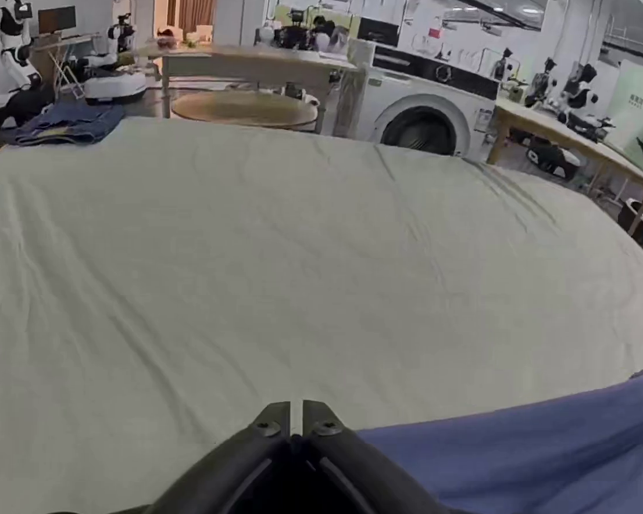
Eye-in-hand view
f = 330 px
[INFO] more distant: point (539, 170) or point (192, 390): Point (539, 170)
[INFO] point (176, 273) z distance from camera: 36 cm
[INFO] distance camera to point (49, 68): 263 cm
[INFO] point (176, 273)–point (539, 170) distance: 459 cm
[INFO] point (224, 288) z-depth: 36 cm
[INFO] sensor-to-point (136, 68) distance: 302 cm
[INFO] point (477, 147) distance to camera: 136 cm
